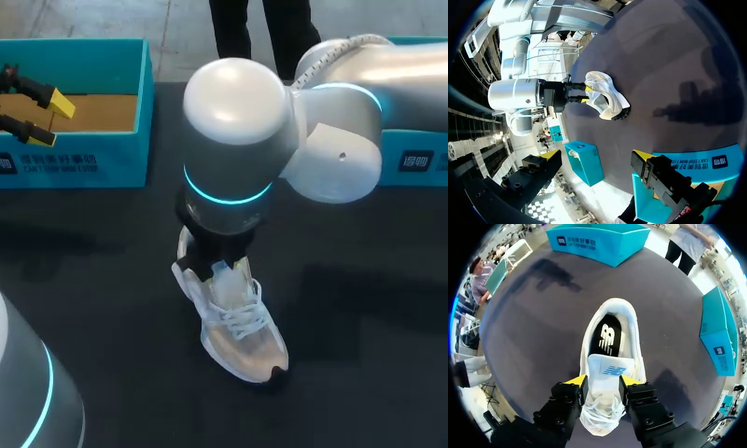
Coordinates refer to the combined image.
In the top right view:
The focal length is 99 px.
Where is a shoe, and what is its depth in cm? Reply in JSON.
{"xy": [608, 95], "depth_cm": 36.0}
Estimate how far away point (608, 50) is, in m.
0.401
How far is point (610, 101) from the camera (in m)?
0.354
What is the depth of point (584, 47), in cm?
184.7
